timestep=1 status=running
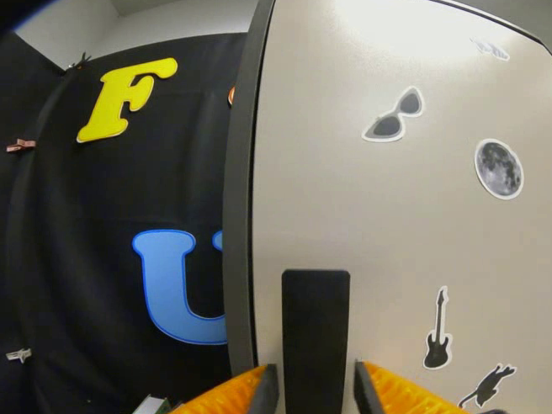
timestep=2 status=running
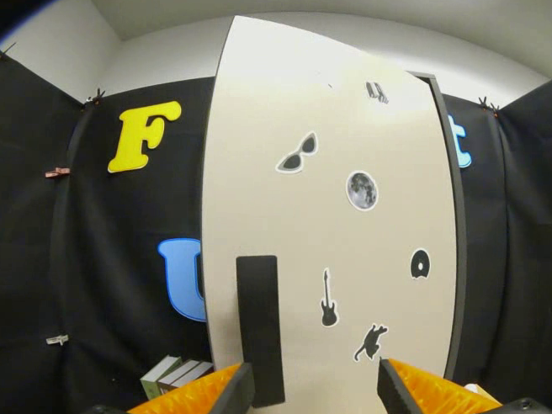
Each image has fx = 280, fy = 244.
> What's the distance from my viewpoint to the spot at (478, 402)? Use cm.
5.8 cm.
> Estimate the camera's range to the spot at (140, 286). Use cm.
82.2 cm.
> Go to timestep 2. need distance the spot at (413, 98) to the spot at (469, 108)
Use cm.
104.4 cm.
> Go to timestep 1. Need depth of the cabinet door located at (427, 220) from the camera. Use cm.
13.3 cm.
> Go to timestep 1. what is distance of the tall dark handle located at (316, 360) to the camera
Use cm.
12.1 cm.
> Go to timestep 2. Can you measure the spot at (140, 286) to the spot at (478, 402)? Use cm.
96.0 cm.
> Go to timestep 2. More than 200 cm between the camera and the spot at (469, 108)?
No.
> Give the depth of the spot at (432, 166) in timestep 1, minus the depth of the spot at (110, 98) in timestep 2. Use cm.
-85.0 cm.
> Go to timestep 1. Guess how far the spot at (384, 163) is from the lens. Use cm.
14.0 cm.
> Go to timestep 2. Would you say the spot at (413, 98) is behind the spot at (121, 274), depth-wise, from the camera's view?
No.
